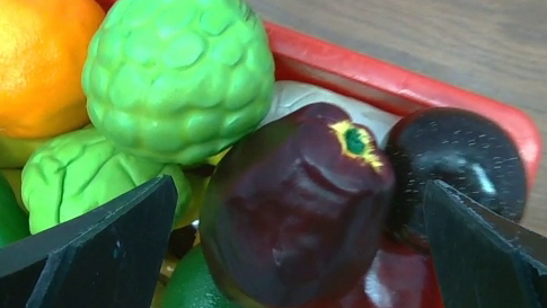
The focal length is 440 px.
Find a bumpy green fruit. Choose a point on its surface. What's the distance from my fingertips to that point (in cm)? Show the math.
Where the fingertips would meet: at (297, 192), depth ≈ 14.8 cm
Bumpy green fruit: at (177, 77), depth ≈ 15.2 cm
Forward = object depth − fingertip depth = 15.2 − 14.8 = 0.4 cm
Right of the fingertips ≈ -4.2 cm
Down from the fingertips ≈ -3.9 cm
Total distance = √(forward² + right² + down²) = √(0.4² + (-4.2)² + (-3.9)²) = 5.7 cm
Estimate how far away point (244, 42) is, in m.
0.16
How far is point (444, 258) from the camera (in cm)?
12.4
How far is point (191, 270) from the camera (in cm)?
19.6
